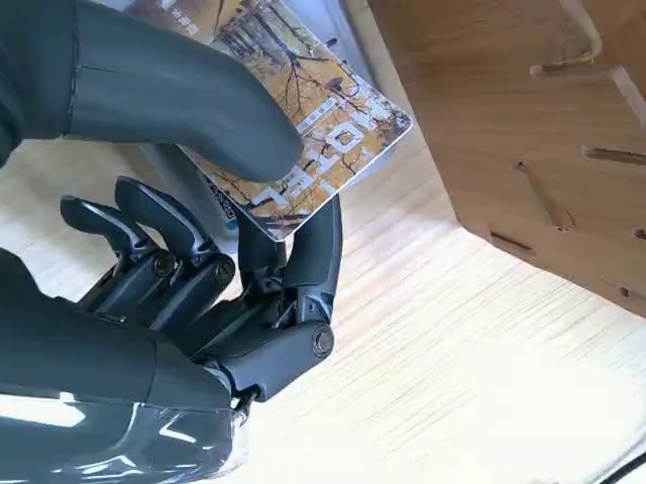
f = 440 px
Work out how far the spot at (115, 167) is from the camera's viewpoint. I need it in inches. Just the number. 6.9
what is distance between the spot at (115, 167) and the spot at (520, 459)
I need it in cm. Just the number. 34.1
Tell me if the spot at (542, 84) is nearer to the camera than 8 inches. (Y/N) Y.
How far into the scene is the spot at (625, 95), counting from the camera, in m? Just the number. 0.101
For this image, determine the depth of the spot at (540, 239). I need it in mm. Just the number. 163
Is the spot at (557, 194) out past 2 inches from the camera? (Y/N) Y.
